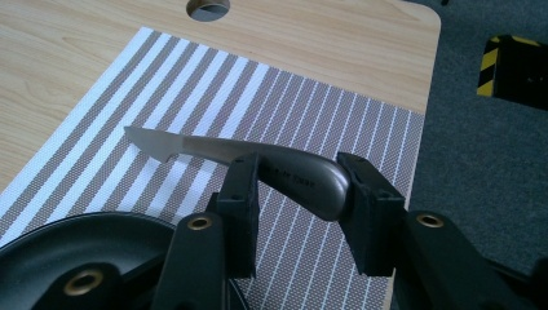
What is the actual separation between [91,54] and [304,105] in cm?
22.6

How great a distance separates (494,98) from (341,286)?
118.2cm

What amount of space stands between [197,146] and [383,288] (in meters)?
0.16

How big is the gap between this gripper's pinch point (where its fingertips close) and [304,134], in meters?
0.14

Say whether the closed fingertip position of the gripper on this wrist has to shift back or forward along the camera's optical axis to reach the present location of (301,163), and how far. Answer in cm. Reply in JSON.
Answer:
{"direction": "back", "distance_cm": 1.9}

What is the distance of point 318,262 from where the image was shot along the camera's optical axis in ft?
0.66

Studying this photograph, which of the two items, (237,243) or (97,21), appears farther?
(97,21)

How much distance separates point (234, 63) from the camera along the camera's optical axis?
281 mm

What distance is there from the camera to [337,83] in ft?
0.88

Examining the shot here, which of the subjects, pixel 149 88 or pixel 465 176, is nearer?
pixel 149 88

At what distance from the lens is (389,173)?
0.756ft

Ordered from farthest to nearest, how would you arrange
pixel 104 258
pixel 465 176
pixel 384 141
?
pixel 465 176, pixel 384 141, pixel 104 258

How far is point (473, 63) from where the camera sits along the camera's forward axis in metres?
1.11

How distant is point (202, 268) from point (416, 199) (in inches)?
37.75

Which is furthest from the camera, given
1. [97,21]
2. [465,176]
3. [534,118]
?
[534,118]

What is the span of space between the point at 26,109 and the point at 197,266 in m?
0.30

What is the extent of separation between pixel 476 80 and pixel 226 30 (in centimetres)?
114.5

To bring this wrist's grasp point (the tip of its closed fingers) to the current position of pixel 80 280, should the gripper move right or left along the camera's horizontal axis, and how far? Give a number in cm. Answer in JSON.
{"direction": "left", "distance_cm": 4.6}

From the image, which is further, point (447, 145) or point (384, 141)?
point (447, 145)

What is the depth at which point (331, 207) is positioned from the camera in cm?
8.5

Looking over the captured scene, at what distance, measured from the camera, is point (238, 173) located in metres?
0.09

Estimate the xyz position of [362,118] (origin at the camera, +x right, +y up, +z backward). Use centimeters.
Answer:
(8.0, 3.3, -25.3)

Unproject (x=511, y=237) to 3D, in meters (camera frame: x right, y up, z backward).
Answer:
(0.707, -0.245, -0.830)

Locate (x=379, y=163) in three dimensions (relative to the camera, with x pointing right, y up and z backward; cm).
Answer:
(8.8, -0.7, -23.4)

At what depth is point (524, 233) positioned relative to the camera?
0.83m

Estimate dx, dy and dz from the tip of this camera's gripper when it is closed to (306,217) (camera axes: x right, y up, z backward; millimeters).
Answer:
(17, -42, -103)

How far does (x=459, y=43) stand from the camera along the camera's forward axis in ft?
3.79
